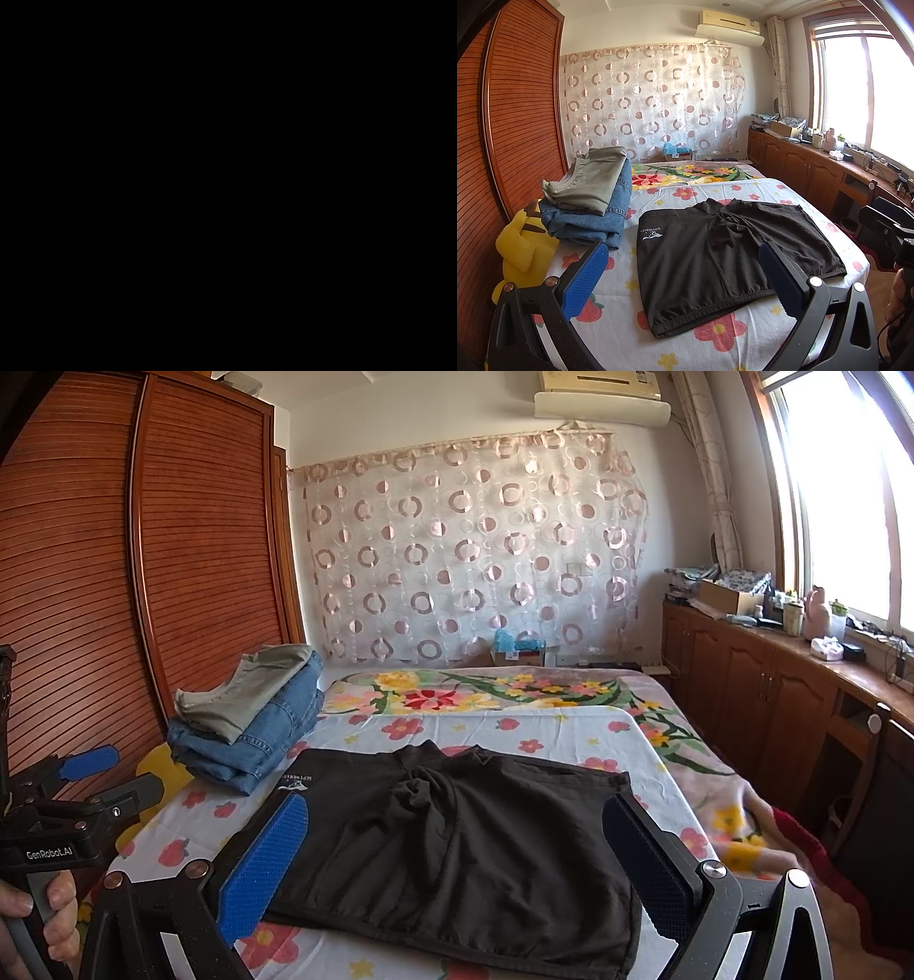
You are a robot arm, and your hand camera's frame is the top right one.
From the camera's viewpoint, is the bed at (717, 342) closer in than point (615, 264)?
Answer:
yes
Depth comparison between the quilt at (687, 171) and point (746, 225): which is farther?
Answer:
the quilt at (687, 171)
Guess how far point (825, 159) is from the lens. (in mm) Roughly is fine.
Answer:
1153 millimetres
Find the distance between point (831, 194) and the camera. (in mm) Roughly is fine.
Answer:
1107 millimetres
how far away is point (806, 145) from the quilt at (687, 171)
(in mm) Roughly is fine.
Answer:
1214 millimetres
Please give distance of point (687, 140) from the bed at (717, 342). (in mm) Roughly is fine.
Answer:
2130 millimetres
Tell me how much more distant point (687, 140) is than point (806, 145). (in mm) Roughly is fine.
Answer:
684 millimetres
